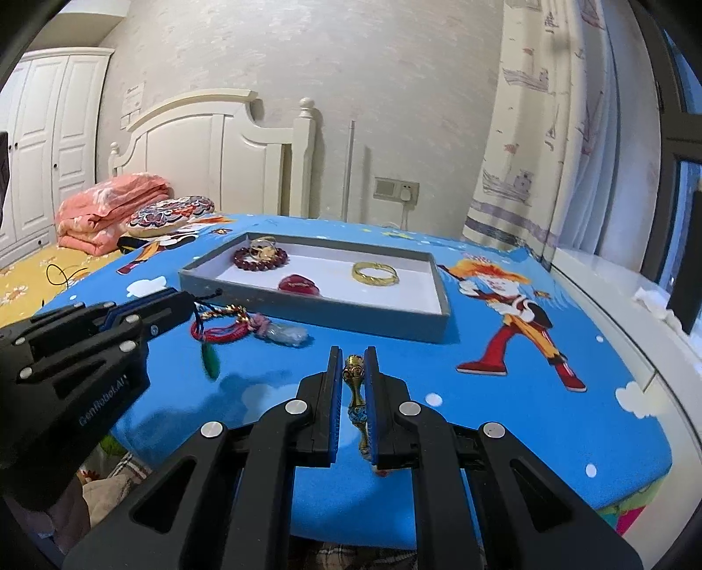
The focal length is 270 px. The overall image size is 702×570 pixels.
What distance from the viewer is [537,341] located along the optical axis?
0.253 meters

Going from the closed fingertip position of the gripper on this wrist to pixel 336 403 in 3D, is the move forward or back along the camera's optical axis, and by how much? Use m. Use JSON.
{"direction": "back", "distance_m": 0.047}

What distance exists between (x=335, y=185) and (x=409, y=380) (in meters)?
0.982

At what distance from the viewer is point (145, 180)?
0.965 metres

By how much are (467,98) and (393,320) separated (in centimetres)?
102.3

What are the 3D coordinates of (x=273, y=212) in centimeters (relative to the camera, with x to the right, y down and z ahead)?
(-33.7, -32.9, 108.9)

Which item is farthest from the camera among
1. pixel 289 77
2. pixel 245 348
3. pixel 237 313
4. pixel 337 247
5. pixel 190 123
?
pixel 190 123

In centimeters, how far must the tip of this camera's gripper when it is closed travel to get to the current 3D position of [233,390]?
10.4

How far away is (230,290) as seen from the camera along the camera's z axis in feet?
0.824

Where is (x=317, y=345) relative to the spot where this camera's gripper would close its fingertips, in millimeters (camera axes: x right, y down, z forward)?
(-32, 11, 100)

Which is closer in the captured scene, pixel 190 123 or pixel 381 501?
pixel 381 501

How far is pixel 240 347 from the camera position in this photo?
0.214 m

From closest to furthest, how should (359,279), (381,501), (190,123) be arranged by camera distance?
1. (381,501)
2. (359,279)
3. (190,123)

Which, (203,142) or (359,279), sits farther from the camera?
(203,142)

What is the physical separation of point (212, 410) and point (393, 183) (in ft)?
3.316

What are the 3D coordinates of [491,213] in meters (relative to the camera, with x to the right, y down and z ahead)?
(0.390, -0.214, 0.673)

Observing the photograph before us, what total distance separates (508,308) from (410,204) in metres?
0.787

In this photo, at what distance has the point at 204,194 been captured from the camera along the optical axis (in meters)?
1.123

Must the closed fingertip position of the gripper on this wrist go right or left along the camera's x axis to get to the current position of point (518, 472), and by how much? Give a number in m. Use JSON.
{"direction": "right", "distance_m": 0.040}

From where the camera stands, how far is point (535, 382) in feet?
0.642

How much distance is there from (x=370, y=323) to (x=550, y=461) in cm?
19.3

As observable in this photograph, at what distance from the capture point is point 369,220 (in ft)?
3.529

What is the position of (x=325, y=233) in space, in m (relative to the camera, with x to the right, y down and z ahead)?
(-0.054, -0.112, 0.532)

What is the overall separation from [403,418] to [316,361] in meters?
0.152

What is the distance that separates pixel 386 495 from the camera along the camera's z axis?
0.379 feet

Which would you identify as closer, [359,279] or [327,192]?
[359,279]

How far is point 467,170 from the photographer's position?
91.0 centimetres
